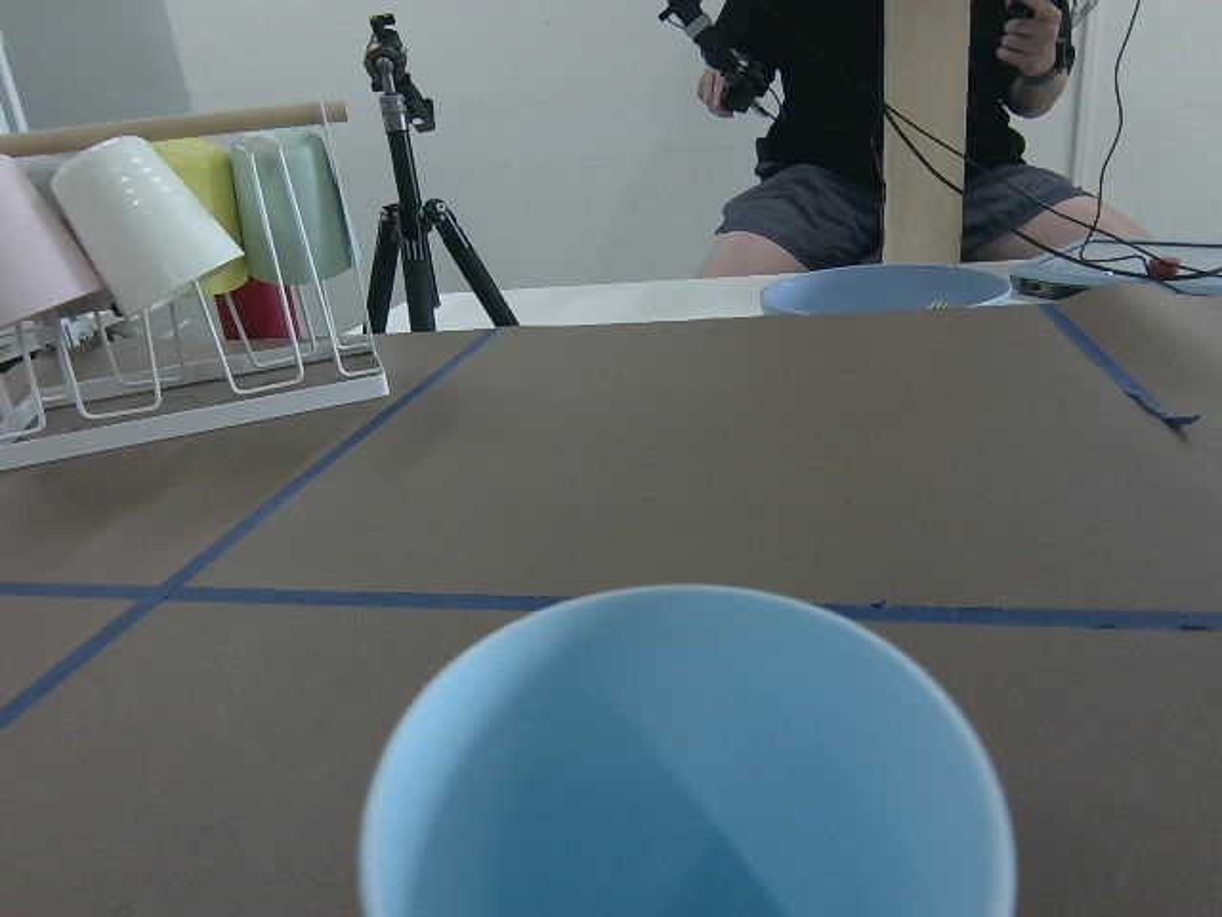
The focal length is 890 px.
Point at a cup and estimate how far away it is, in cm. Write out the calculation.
Pixel: (146, 230)
Opposite edges: (96, 145), (185, 288)
Size in pixels = √((185 - 96)² + (288 - 145)²) = 168 px
True size ≈ 8.9 cm
Distance = focal length · true size / size in pixels = 890 · 8.9 / 168 = 47.1 cm
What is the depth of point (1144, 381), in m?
0.449
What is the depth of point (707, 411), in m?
0.472
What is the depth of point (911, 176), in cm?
114.6
